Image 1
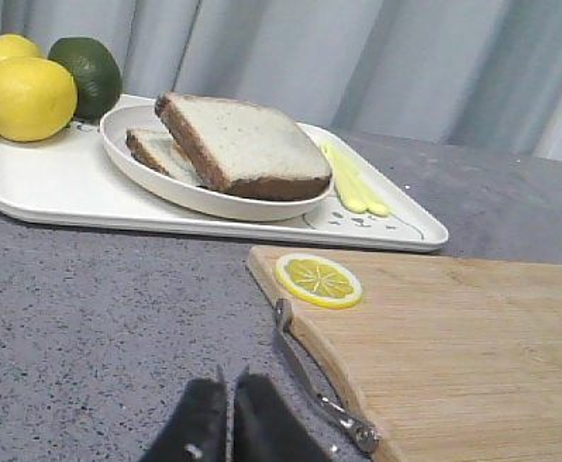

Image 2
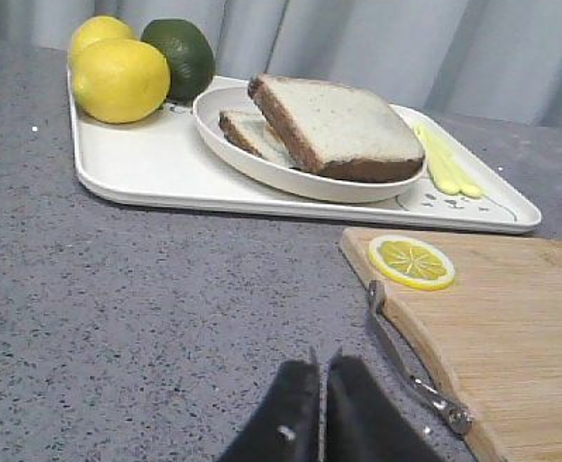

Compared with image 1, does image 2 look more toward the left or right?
left
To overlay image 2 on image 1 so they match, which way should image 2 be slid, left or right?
left
